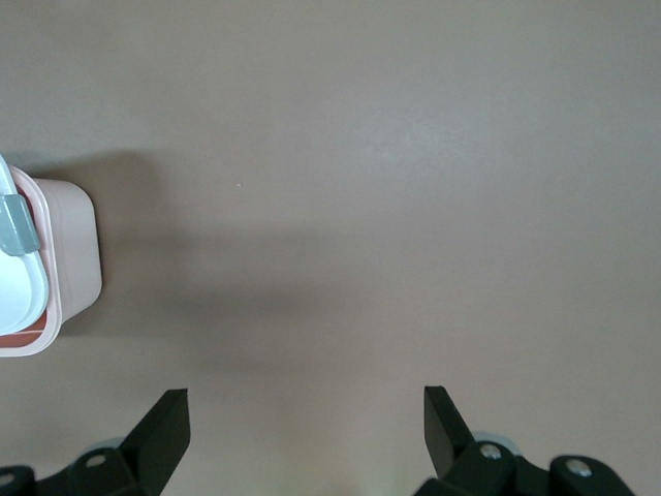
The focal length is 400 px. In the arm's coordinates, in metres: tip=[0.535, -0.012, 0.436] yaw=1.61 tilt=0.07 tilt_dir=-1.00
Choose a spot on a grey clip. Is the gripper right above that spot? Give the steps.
Grey clip: at (18, 225)
Spot straight below the gripper: (341, 245)
Error right in the picture: about -0.350 m
Error up in the picture: about 0.048 m
Picture right, in the arm's axes = (cos(yaw), sin(yaw)) = (cos(1.61), sin(1.61)) = (-0.039, 0.999)
Picture up, in the arm's axes = (-sin(yaw), cos(yaw)) = (-0.999, -0.039)
Move = error right * picture right + error up * picture up = -0.350 * (-0.039, 0.999) + 0.048 * (-0.999, -0.039) = (-0.034, -0.352) m
New position = tip + move = (0.535, -0.012) + (-0.034, -0.352) = (0.501, -0.364) m
Length of the move = sqrt((-0.034)^2 + (-0.352)^2) = 0.354 m
Lined up (within 0.02 m)? 0.354 >= 0.02, so no
